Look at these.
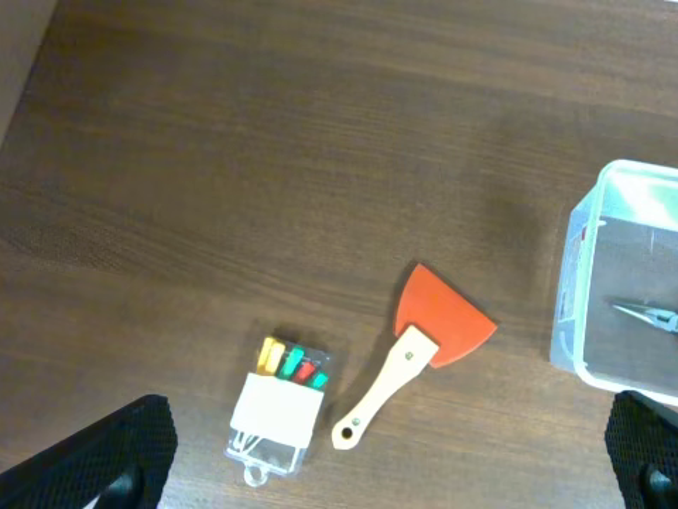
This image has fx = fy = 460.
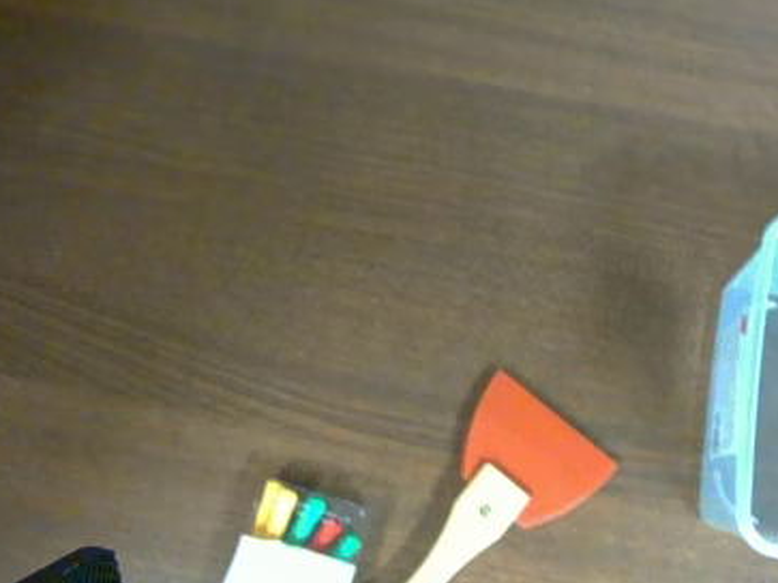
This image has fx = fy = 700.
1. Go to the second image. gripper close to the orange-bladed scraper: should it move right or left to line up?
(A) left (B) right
(B)
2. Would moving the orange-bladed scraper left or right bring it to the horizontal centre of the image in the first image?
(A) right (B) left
(B)
